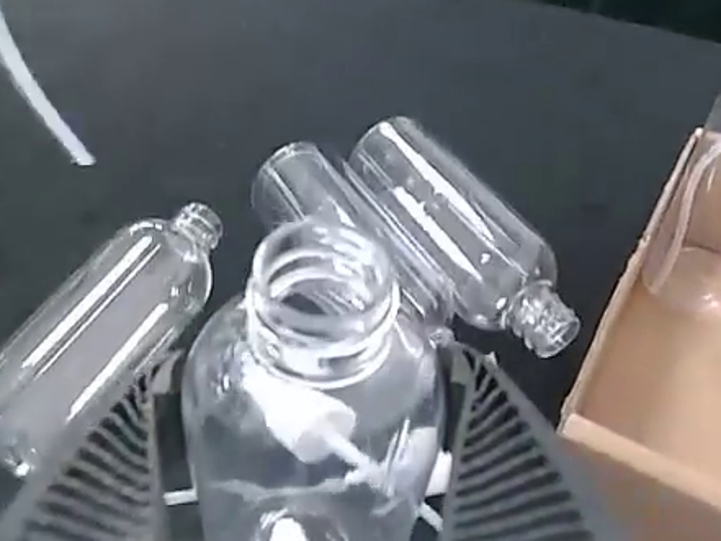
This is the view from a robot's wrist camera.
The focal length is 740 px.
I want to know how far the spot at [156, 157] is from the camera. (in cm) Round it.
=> 32 cm
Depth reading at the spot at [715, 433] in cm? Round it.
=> 25 cm
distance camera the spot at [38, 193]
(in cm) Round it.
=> 31 cm
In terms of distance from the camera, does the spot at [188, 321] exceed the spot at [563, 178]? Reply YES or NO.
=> NO
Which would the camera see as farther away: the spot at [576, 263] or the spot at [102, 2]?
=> the spot at [102, 2]
